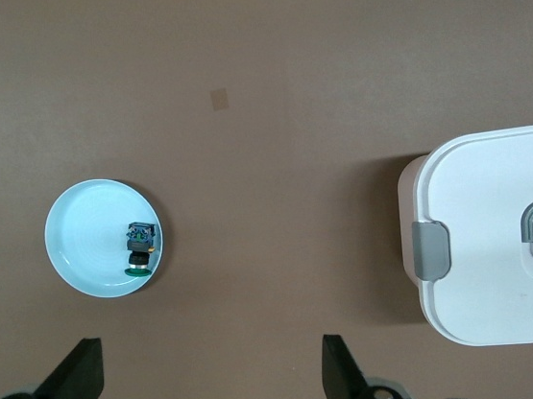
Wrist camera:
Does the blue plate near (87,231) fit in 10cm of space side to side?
No.
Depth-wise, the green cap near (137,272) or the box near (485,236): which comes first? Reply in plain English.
In this photo, of the green cap near (137,272) and the box near (485,236), the one closer to the camera is the box.
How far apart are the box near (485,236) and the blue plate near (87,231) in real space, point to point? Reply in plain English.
The box near (485,236) and the blue plate near (87,231) sit about 53.4cm from each other.
